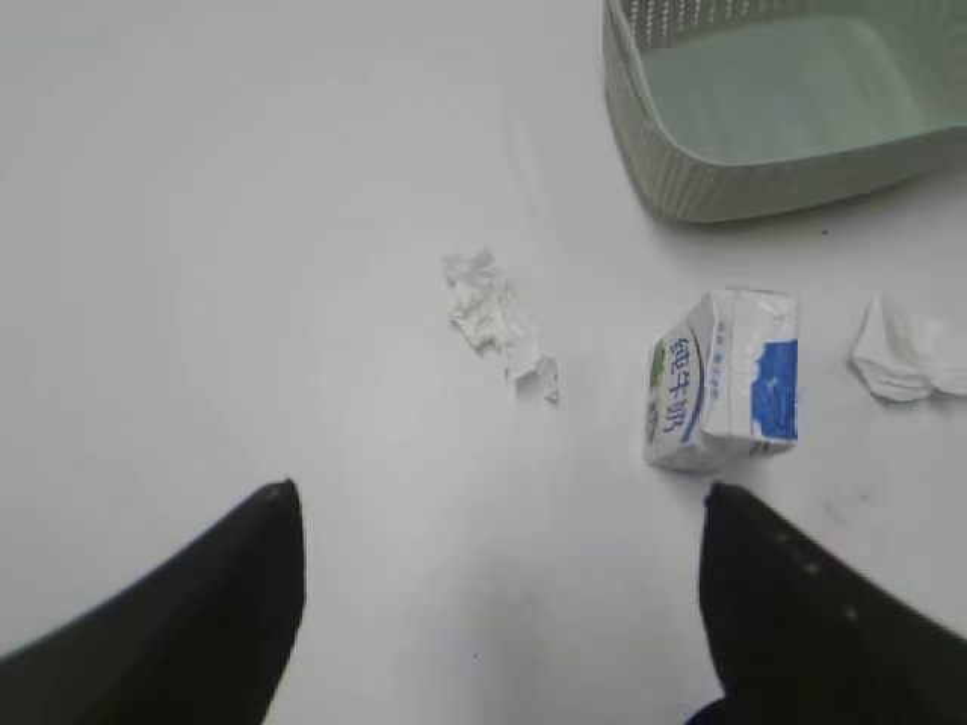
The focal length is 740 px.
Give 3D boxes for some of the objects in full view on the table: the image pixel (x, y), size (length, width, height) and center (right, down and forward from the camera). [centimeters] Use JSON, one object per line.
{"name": "white blue milk carton", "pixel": [722, 384], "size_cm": [6.8, 4.3, 10.7], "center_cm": [10.5, 1.7, 35.1]}
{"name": "crumpled white tissue", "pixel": [484, 308], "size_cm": [9.0, 3.6, 3.7], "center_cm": [0.8, -1.6, 39.7]}

